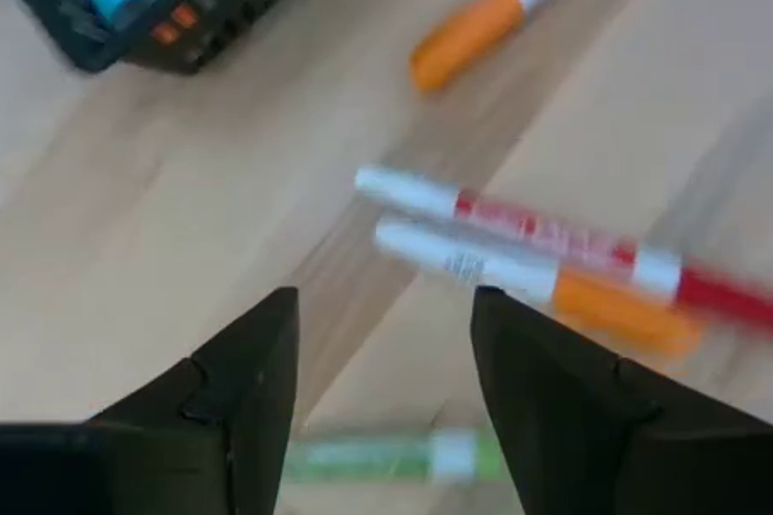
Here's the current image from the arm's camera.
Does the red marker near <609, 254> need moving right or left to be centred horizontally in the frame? Left
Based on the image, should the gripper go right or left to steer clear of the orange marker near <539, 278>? Left
